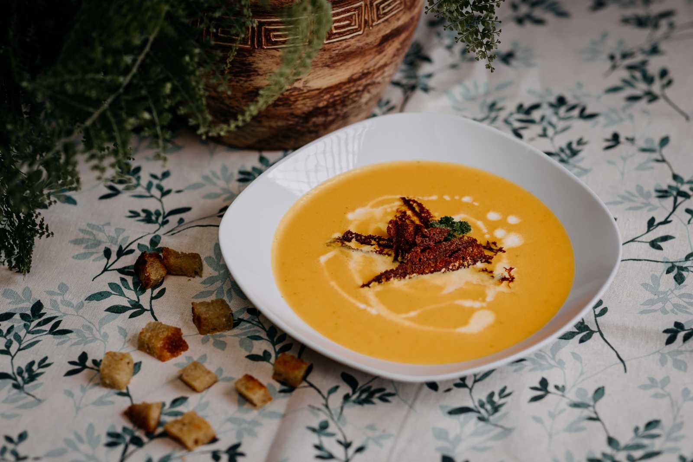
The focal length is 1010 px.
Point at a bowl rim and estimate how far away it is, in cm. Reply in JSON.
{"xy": [420, 377], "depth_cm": 51.0}
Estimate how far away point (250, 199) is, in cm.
61.5
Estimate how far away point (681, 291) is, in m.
0.598
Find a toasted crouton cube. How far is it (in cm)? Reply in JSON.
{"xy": [161, 340], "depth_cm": 55.4}
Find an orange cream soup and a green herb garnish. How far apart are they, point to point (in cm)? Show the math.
Orange cream soup: at (424, 298), depth ≈ 56.9 cm
Green herb garnish: at (452, 227), depth ≈ 60.5 cm
Offset across the image ≈ 4.5 cm
Depth offset = 60.5 - 56.9 = 3.6 cm
Straight-line distance = √(offset across the image² + depth offset²) = √(4.5² + 3.6²) = 5.8 cm
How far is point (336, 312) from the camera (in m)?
0.561
